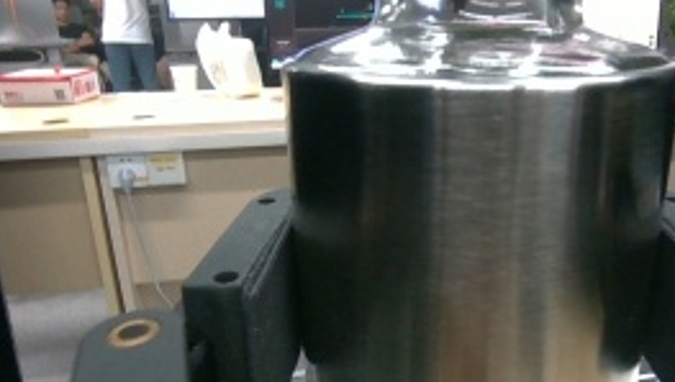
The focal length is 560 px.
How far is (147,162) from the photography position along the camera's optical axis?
1.35 meters

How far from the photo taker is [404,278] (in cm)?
6.8

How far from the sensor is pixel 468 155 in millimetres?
60

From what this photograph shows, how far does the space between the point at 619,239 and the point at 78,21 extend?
476.4 centimetres

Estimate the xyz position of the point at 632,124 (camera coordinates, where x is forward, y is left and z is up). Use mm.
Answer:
(62, -35, 8)

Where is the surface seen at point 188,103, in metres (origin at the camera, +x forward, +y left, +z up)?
(1.606, 0.401, 0.241)

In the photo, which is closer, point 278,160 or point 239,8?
point 278,160

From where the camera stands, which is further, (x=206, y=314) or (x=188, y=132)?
(x=188, y=132)

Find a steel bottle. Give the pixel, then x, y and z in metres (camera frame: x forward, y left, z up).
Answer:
(473, 260), at (0.064, -0.016, -0.008)

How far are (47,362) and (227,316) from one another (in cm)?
193.8

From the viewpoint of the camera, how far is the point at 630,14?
1.56 m

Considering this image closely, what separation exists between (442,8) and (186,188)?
4.499 feet

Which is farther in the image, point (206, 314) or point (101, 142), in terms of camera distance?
point (101, 142)

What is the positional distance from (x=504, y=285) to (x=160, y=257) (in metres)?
1.47

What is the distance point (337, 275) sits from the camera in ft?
0.25

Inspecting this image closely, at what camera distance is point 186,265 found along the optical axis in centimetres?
146.7

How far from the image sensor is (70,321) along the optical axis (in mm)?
1965

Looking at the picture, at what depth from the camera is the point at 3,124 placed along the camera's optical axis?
4.668ft
